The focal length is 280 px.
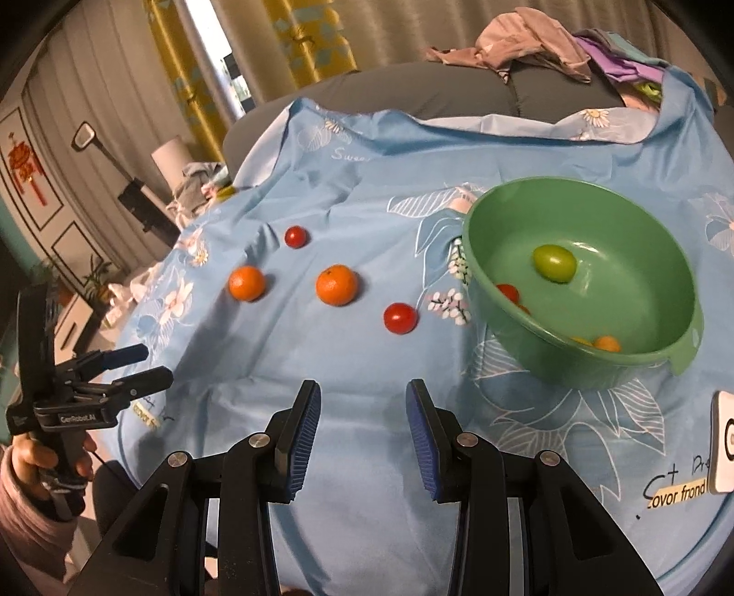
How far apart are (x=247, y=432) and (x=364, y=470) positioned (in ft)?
0.334

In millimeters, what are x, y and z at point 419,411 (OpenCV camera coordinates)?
(19, 35, 96)

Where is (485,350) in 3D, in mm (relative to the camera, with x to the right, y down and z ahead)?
(93, 28, 205)

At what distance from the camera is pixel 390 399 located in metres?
0.183

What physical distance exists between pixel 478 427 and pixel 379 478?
0.075m

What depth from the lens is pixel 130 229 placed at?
1.427 metres

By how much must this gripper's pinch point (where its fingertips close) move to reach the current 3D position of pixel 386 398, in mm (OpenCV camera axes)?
(13, 21, 57)

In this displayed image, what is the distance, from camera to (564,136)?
360 mm

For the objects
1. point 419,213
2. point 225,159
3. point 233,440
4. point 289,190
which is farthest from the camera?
point 225,159

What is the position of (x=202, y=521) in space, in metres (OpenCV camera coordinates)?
(-0.045, 0.057, 0.052)

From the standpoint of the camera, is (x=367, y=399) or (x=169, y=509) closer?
(x=169, y=509)

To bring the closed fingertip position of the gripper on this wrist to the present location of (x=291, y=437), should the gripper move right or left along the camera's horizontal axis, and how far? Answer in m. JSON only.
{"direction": "left", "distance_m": 0.024}

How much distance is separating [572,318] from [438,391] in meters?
0.143

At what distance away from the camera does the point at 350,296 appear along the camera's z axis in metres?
0.270

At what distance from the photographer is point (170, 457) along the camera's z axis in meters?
0.061

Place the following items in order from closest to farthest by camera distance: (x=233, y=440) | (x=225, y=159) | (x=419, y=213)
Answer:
(x=233, y=440), (x=419, y=213), (x=225, y=159)

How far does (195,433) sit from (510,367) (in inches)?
10.85

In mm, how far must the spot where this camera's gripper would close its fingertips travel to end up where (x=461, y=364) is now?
78

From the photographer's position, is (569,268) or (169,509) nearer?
(169,509)

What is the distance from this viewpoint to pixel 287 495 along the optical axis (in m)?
0.063

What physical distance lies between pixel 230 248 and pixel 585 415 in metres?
0.480

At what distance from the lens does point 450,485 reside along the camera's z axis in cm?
6.5

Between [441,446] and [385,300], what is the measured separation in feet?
0.672

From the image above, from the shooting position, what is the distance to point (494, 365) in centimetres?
19.7

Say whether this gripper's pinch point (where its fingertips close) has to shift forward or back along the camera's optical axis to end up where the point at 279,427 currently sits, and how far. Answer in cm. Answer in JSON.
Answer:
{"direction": "back", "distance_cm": 4.4}

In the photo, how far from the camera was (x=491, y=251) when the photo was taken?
24.2 centimetres
